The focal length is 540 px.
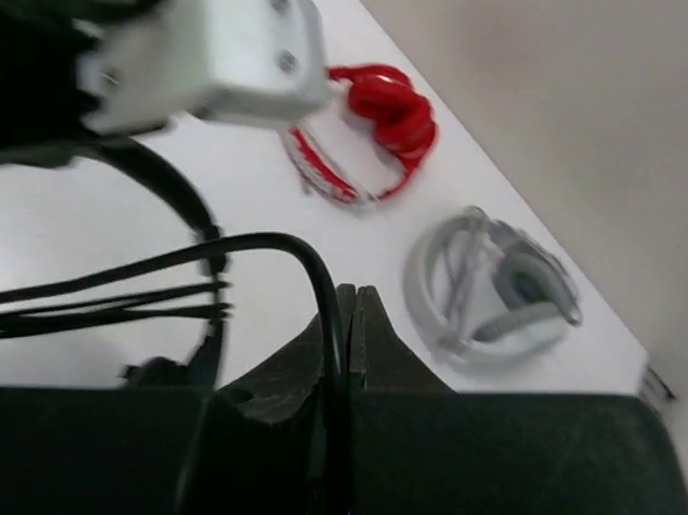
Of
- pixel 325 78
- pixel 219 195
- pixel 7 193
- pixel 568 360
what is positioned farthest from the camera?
pixel 568 360

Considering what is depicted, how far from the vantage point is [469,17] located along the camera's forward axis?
70.6 centimetres

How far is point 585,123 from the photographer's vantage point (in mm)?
692

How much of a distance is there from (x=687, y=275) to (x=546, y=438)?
0.84m

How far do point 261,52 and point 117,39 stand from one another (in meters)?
0.05

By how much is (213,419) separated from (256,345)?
50.8 centimetres

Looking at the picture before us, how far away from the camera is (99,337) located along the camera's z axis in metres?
0.47

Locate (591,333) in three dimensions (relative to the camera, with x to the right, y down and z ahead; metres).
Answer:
(0.372, 0.114, 0.793)

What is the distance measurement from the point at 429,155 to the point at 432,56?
15.6cm

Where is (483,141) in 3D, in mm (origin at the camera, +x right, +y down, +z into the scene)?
(214, -178, 809)

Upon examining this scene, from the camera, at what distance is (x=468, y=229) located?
688mm

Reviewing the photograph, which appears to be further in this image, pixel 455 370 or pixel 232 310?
pixel 455 370

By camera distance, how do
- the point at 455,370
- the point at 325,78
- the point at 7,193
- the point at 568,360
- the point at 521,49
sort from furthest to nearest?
the point at 568,360 → the point at 521,49 → the point at 455,370 → the point at 7,193 → the point at 325,78

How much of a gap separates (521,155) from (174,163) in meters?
0.49

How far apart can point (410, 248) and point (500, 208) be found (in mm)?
199

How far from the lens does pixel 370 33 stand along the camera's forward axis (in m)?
0.78

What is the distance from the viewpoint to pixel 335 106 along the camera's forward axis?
691 millimetres

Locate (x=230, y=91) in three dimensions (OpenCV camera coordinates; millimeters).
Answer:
(-31, -46, 147)

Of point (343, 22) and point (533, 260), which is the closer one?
point (533, 260)

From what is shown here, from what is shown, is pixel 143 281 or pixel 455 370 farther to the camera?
pixel 455 370

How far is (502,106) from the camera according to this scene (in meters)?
0.75

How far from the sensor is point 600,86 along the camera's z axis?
653mm

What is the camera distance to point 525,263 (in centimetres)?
66.8
